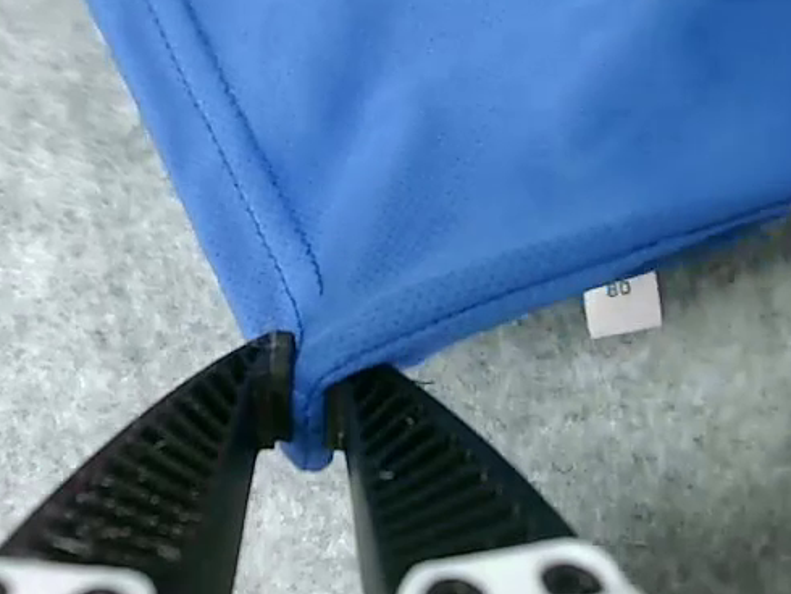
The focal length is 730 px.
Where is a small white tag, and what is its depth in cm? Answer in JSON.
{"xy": [622, 305], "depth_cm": 14.0}
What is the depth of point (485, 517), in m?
0.086
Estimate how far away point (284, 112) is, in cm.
13.6
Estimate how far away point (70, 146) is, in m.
0.156
